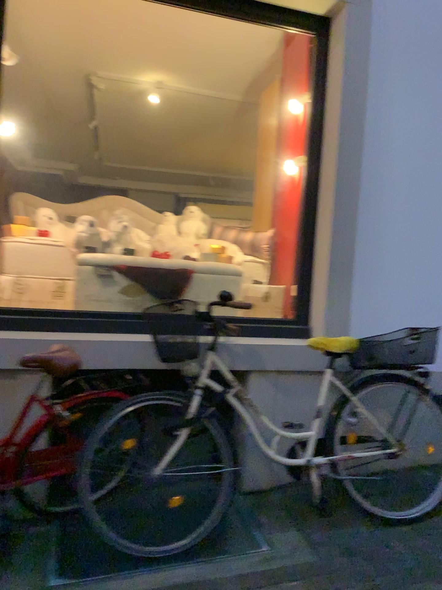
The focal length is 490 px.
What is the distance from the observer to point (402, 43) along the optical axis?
2.90 meters

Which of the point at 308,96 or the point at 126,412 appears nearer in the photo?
the point at 126,412

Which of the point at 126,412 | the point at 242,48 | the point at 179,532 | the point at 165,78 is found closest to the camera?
the point at 179,532

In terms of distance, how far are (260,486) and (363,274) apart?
1343mm

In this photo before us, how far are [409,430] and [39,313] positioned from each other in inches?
79.9

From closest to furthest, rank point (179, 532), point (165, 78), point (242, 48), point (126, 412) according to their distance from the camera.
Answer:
point (179, 532) < point (126, 412) < point (165, 78) < point (242, 48)

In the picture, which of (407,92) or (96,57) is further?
(96,57)

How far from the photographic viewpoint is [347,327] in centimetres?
286

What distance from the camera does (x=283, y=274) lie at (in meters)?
3.02

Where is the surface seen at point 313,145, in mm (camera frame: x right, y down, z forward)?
(551, -849, 2895)

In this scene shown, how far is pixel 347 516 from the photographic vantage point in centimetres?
244

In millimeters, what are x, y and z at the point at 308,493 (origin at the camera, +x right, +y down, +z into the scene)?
(482, 1115, 2662)

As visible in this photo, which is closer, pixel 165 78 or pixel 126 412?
pixel 126 412

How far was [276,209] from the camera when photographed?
9.82ft

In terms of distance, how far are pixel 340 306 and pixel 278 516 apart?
3.88 ft

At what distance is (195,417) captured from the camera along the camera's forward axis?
8.97 ft

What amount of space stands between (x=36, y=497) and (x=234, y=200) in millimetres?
1907

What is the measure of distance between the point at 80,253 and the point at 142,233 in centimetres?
36

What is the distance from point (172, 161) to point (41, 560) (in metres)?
2.06

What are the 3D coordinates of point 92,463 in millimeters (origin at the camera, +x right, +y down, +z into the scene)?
(-684, 932, 2607)

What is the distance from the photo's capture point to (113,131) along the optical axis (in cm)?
267

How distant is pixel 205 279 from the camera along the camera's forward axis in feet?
9.58

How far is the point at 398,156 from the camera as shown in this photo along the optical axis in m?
2.92
